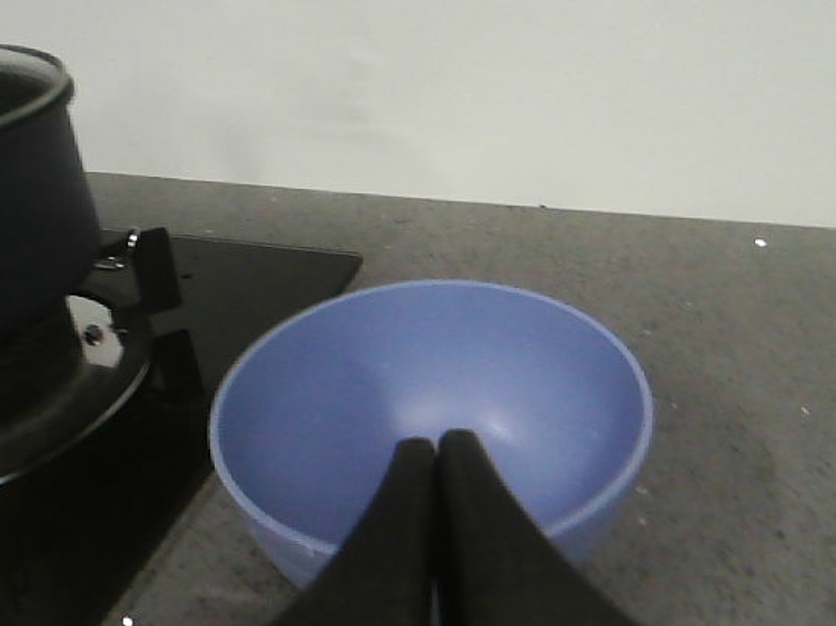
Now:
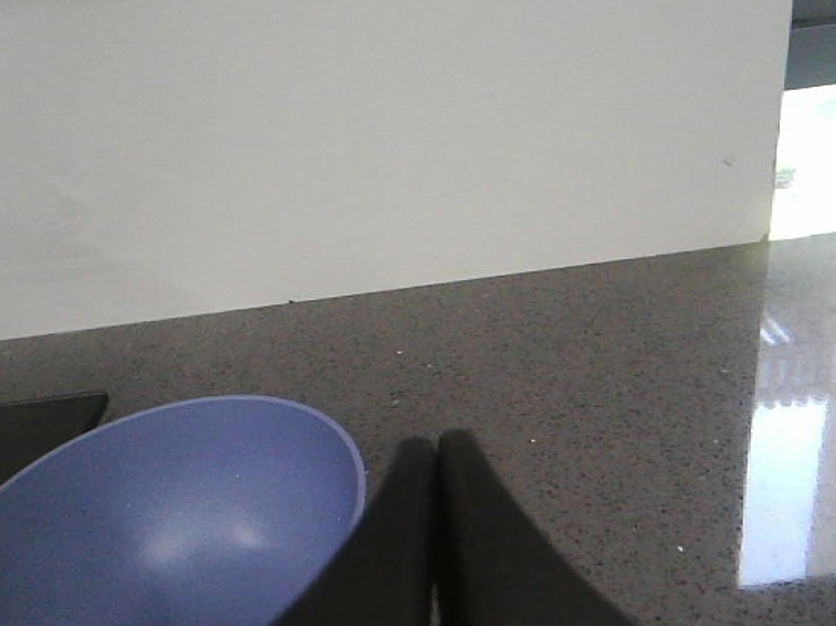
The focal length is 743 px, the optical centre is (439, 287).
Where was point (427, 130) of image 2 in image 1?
[741, 42]
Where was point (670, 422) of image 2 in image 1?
out of view
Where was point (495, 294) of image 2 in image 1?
[773, 243]
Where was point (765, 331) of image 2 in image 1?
out of view
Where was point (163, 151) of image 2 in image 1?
[454, 26]
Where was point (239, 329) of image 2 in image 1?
[488, 223]
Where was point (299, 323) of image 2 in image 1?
[548, 229]
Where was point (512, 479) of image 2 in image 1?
[775, 446]
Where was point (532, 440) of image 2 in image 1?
[803, 412]
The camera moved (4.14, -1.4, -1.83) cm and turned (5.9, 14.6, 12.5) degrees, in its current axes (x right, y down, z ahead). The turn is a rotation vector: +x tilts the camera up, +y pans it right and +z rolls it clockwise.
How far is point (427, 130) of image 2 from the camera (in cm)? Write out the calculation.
Match in image 1: (741, 42)
Lens distortion: small
With the camera's turn undone = (741, 42) rotated by (-5.9, -14.6, -12.5) degrees = (487, 101)
Parallax in x = 487 - 427 = 60 px
Pixels from centre = 487 - 439 = 48 px
Depth = (focal length * move right - pixels from centre * move ahead) / parallax = (743 * 4.14 - 48 * (-1.83)) / 60 = (3076.02 - (-87.84)) / 60 = 3163.86 / 60 = 52.7 cm
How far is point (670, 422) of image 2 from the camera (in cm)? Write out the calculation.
Match in image 1: out of view, so can't triangulate
Depth by eye ~ 40.2 cm
